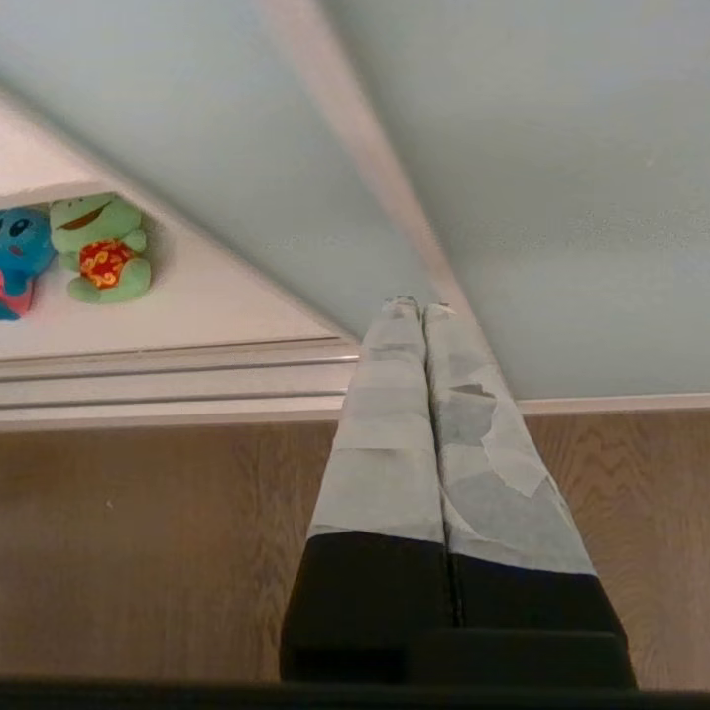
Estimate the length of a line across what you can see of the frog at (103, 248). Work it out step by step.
Physical span ~ 12.6 cm
Opposite edges: (59, 254), (146, 244)
Span in pixels = sqrt((146 - 59)**2 + (254 - 244)**2) = 88 px
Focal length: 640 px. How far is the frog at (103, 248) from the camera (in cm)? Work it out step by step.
Distance from the camera = focal length * physical span / span in pixels = 640 * 12.6 / 88 = 91.6 cm
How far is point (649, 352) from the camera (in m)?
0.522
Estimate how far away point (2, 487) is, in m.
1.037
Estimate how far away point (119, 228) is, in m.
0.896
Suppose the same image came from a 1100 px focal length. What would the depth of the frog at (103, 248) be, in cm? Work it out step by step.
Distance from the camera = focal length * physical span / span in pixels = 1100 * 12.6 / 88 = 157.5 cm
